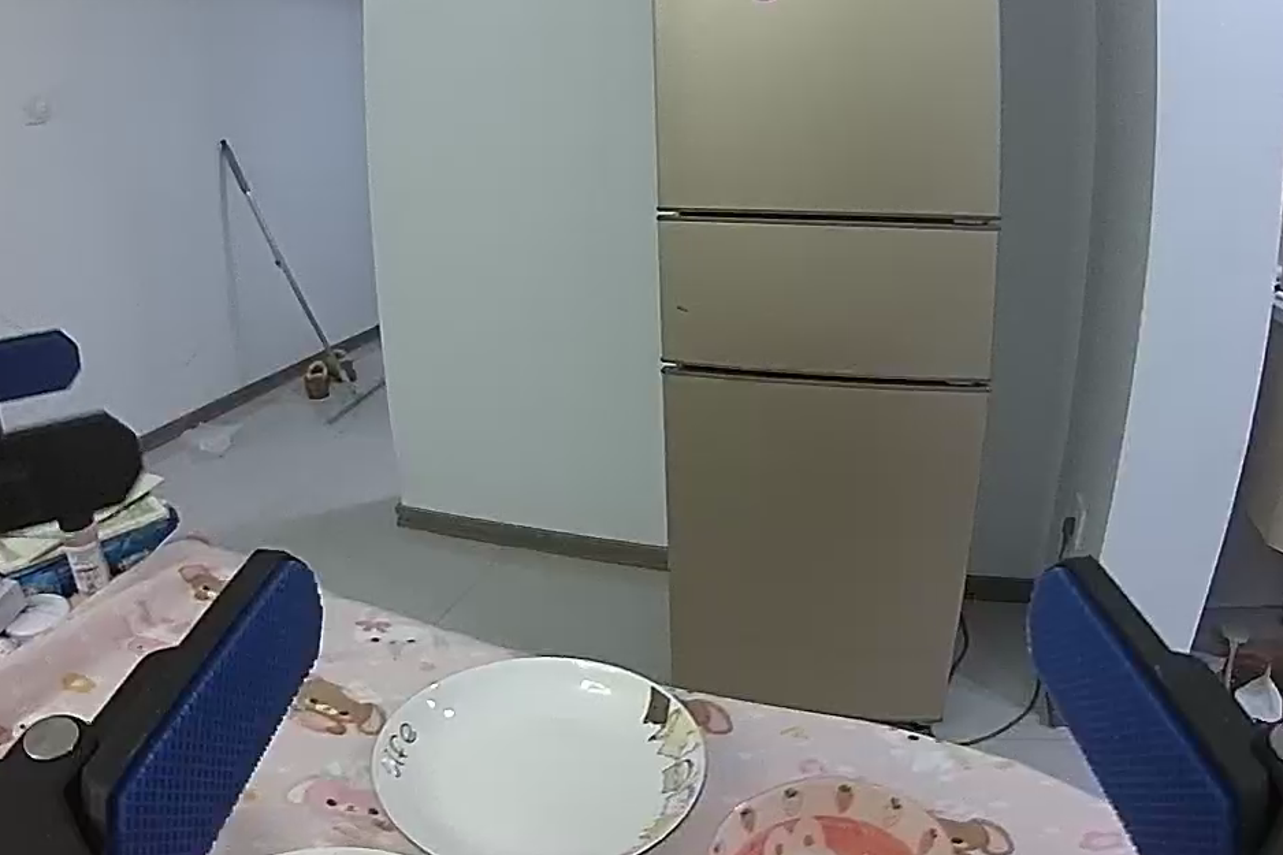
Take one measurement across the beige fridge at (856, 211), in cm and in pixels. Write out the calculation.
Physical size ~ 51.4 cm
Opposite edges: (659, 216), (996, 208)
Apparent size = sqrt((996 - 659)**2 + (216 - 208)**2) = 337 px
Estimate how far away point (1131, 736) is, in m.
0.077
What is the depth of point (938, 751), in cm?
48.7
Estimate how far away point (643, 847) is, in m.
0.396
